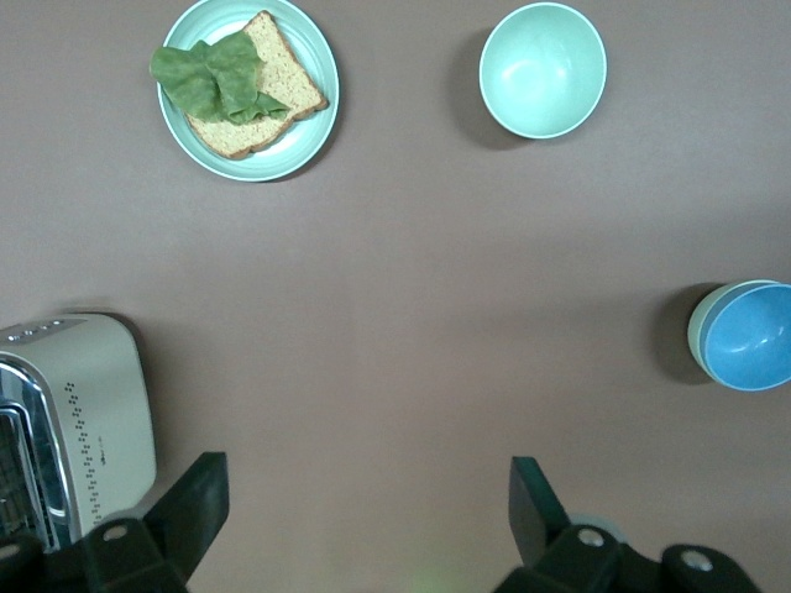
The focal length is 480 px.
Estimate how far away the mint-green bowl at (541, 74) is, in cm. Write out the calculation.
Real size: about 13.4 cm
Edge pixels: (480, 70), (606, 70)
Apparent size = 606 - 480 = 126 px
Depth = focal length * real size / apparent size = 480 * 13.4 / 126 = 51.0 cm
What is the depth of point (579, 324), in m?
0.613
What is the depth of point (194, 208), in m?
0.574
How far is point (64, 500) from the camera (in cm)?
45.5
